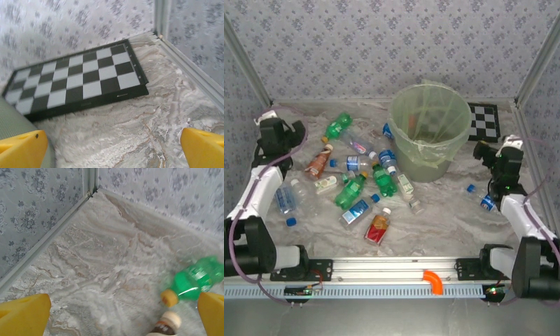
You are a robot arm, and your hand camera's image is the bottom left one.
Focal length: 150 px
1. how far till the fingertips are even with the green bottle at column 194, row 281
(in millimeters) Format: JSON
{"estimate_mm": 151}
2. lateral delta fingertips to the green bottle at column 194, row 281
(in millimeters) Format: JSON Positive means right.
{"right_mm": 134}
